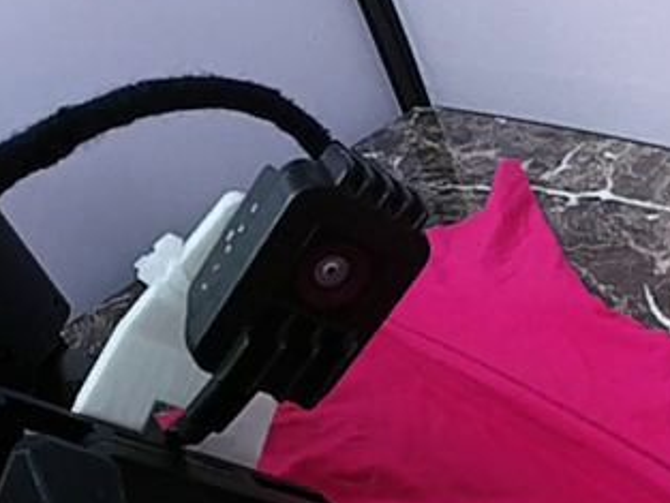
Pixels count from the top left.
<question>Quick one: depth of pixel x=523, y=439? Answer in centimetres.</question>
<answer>Pixel x=523, y=439 sits about 38.5 cm away.</answer>
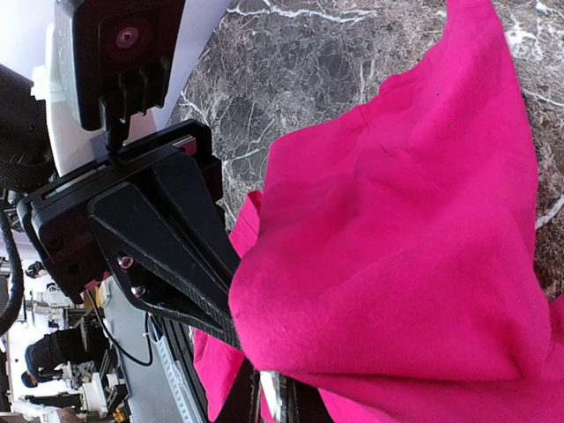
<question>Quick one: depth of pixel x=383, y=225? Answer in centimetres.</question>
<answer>Pixel x=383, y=225 sits about 9.8 cm away.</answer>
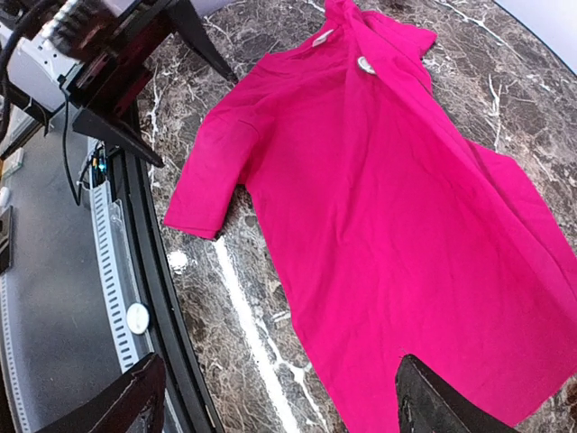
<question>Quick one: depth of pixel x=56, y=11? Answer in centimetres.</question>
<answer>Pixel x=56, y=11 sits about 10.3 cm away.</answer>
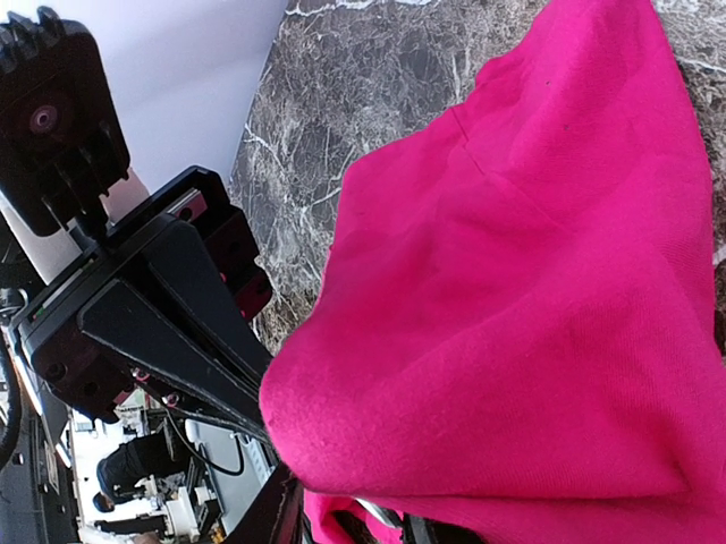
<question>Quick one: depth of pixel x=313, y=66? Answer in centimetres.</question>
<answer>Pixel x=313, y=66 sits about 32.9 cm away.</answer>
